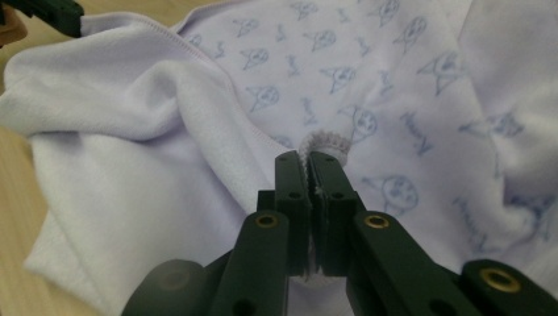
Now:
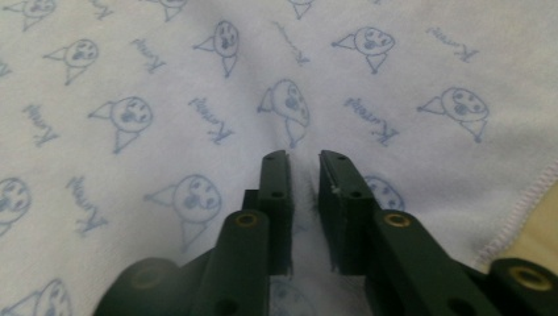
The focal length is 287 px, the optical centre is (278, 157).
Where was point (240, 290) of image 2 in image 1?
on the gripper
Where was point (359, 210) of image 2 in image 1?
on the gripper
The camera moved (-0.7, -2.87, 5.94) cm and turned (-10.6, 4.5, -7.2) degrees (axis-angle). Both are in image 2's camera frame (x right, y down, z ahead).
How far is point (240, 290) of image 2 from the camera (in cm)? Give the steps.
Same point in image 1: it moves with the camera, so can't triangulate
Estimated depth ≈ 4.9 cm
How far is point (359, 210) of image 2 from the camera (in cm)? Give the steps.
Same point in image 1: it moves with the camera, so can't triangulate
Estimated depth ≈ 7.4 cm
